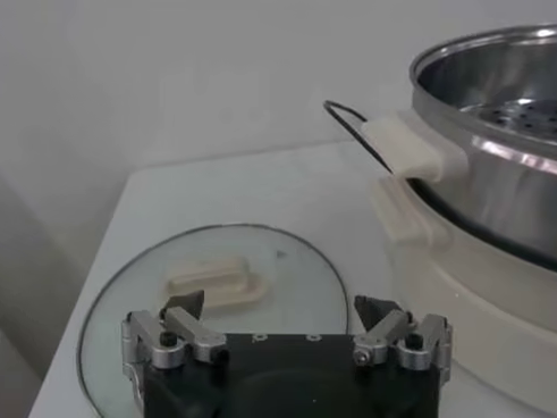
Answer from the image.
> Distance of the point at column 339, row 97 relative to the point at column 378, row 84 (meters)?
About 0.067 meters
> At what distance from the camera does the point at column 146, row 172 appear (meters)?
About 0.643 meters
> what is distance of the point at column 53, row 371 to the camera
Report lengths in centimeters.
About 34.9 centimeters
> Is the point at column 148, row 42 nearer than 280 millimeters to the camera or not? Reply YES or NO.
NO
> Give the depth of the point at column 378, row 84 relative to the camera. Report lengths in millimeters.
About 634 millimeters
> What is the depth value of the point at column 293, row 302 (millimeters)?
About 389 millimeters
